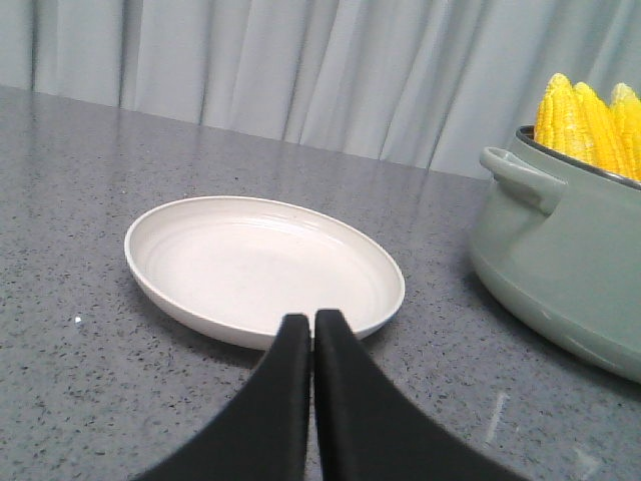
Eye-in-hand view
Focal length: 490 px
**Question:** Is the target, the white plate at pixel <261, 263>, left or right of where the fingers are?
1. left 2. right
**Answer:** 1

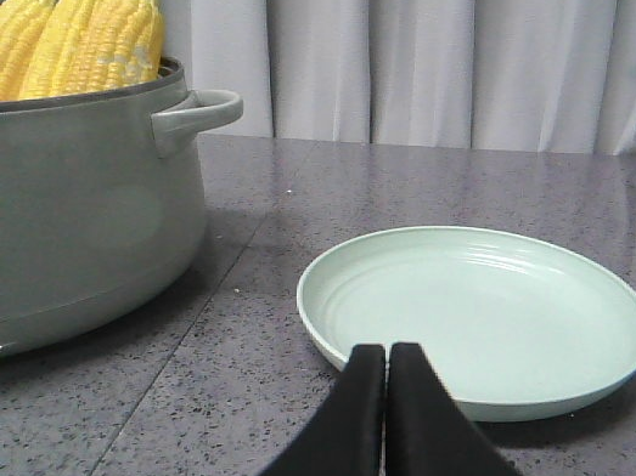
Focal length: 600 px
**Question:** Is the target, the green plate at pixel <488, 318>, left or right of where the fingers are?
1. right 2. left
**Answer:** 1

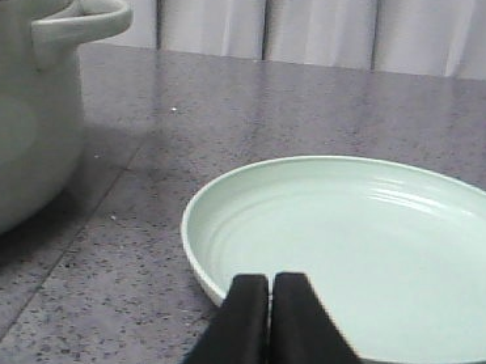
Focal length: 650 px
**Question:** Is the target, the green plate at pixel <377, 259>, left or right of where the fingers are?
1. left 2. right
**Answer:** 2

